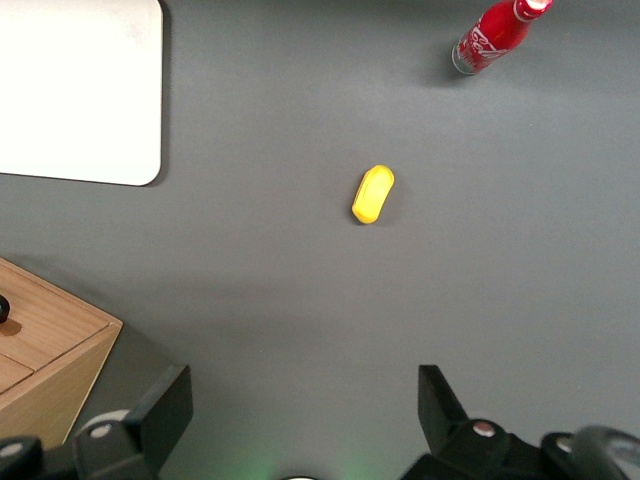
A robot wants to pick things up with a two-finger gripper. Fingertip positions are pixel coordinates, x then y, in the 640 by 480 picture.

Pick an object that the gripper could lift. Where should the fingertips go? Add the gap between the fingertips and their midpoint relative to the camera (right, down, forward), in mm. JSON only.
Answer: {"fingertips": [[352, 184], [388, 201]], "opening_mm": 58, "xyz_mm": [66, -68, 552]}

